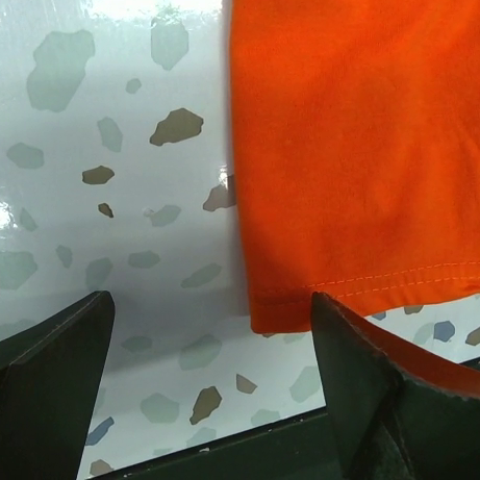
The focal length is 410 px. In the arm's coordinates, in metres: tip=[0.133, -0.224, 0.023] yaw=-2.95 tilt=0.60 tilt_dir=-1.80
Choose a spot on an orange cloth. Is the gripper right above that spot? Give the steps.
Orange cloth: at (372, 136)
Spot straight below the gripper: (202, 284)
Offset right in the image: about 0.064 m
Offset up in the image: about 0.057 m
Image right, in the arm's axes = (cos(yaw), sin(yaw)) = (cos(-2.95), sin(-2.95)) = (-0.982, -0.190)
Image up, in the arm's axes = (-sin(yaw), cos(yaw)) = (0.190, -0.982)
Move = offset right * image right + offset up * image up = 0.064 * (-0.982, -0.190) + 0.057 * (0.190, -0.982) = (-0.052, -0.068) m
New position = tip + move = (0.133, -0.224) + (-0.052, -0.068) = (0.081, -0.292) m
Length of the move = sqrt((-0.052)^2 + (-0.068)^2) = 0.086 m
Lined up (within 0.02 m)? 0.086 >= 0.02, so no
